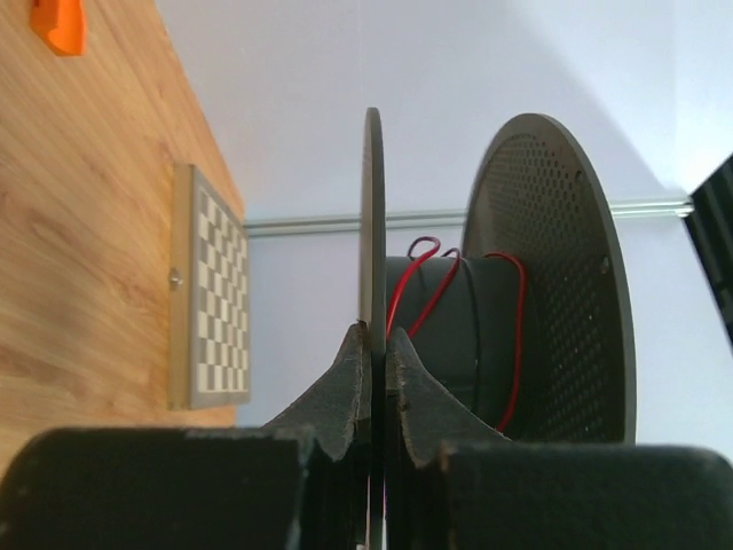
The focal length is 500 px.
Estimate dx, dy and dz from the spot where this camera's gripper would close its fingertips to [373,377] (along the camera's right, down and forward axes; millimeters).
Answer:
(-2, 3, -44)

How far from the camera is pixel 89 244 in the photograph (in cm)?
40.3

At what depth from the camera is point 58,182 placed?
366 mm

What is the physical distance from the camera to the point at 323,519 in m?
0.037

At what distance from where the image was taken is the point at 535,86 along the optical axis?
2.401ft

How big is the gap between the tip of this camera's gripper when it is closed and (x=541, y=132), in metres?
0.098

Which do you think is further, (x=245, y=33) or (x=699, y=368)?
(x=699, y=368)

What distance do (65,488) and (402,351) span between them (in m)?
0.092

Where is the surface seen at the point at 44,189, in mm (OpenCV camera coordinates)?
(-223, -59, 349)

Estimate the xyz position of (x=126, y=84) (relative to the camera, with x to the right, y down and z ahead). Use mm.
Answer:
(-233, -186, 488)

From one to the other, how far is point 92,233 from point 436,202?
2.323 ft

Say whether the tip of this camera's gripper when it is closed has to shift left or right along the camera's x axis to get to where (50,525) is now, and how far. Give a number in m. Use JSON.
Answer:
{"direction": "left", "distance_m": 0.024}

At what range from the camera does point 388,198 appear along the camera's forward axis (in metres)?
0.981

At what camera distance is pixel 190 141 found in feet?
2.220

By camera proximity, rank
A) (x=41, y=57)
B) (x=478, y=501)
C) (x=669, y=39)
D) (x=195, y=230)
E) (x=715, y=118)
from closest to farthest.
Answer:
(x=478, y=501)
(x=41, y=57)
(x=195, y=230)
(x=669, y=39)
(x=715, y=118)

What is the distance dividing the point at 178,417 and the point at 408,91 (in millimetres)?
536

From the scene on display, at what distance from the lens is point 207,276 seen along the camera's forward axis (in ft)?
2.082

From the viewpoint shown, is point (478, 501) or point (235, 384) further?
point (235, 384)

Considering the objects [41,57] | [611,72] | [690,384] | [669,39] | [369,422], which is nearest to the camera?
[369,422]

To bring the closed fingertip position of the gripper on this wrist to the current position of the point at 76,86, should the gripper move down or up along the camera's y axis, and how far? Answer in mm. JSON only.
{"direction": "up", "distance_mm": 168}

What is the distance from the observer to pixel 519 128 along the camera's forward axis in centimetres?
20.1

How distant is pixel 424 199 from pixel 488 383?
2.722 feet

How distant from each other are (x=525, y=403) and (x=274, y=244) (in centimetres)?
88.7

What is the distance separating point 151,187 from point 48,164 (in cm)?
18.3

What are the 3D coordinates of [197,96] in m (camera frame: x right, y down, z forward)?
(-0.238, -0.252, 0.708)

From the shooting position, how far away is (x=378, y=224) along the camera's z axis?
12.7 cm
